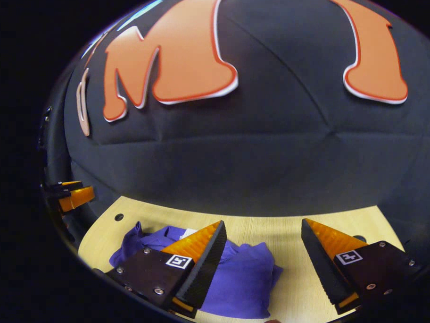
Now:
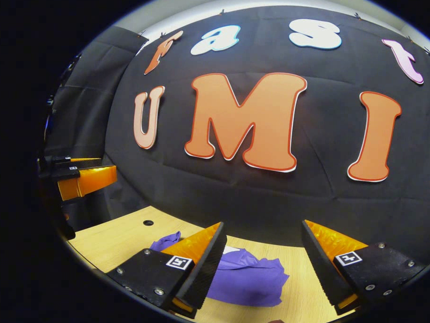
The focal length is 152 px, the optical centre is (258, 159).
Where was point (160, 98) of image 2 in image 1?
[86, 79]
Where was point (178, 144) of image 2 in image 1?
[102, 114]
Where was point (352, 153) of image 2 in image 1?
[343, 48]
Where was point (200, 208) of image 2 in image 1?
[151, 185]
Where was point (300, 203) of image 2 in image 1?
[270, 151]
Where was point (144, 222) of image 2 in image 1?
[116, 218]
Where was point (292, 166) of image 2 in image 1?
[230, 81]
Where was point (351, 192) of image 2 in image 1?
[358, 121]
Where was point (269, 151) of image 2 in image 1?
[187, 71]
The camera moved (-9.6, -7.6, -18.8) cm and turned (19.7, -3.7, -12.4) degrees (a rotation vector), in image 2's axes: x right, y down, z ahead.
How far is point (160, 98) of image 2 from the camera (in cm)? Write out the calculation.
Match in image 1: (86, 79)
Lens distortion: too large to triangulate
Depth ≈ 45.8 cm
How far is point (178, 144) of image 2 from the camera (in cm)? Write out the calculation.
Match in image 1: (102, 114)
Lens distortion: too large to triangulate
Depth ≈ 47.5 cm
